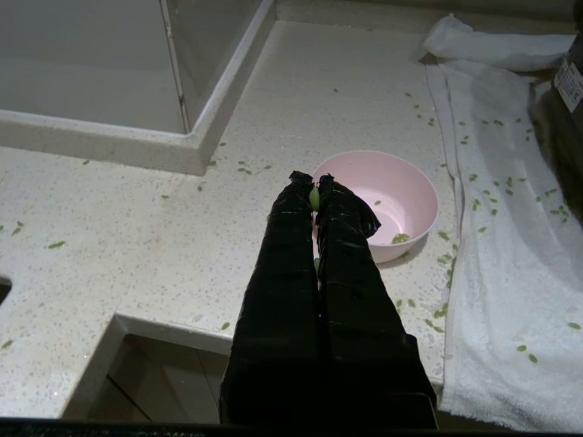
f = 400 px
### What depth does the camera see point (139, 43) at in meters?
0.347

### Report the point-to-point distance between point (54, 66) and the bowl at (399, 188). Answer in meters.
0.373

### How far does the camera sit from point (141, 45) in meters?
0.348

### Which is farther away in this picture, point (288, 100) or point (47, 304)?
point (288, 100)

### Checking: how far is the bowl at (399, 188) from my camera right now in meters?
0.421

